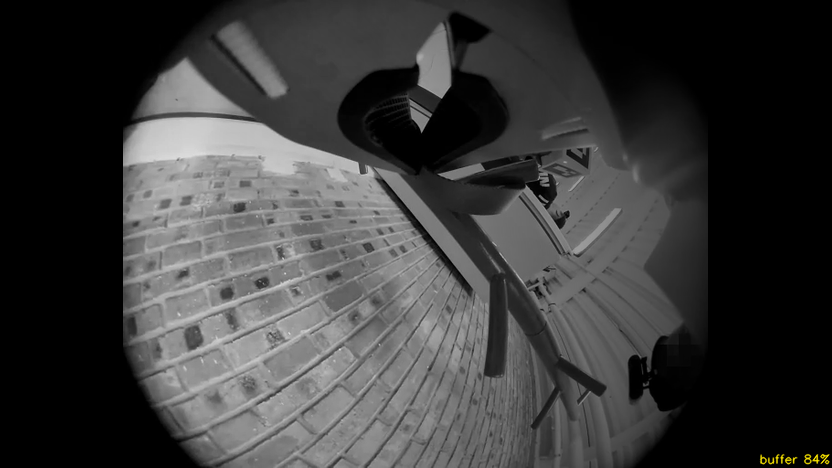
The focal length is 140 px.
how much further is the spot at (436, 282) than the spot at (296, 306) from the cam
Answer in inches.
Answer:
approximately 16.5 in
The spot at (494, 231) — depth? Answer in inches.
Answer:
approximately 24.5 in
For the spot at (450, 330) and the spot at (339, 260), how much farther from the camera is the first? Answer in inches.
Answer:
approximately 4.3 in
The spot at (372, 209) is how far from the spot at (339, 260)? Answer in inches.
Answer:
approximately 14.5 in
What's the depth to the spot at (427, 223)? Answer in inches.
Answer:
approximately 31.5 in
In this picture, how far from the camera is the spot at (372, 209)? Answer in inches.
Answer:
approximately 26.7 in
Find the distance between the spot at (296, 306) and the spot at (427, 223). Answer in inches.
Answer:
approximately 27.7 in
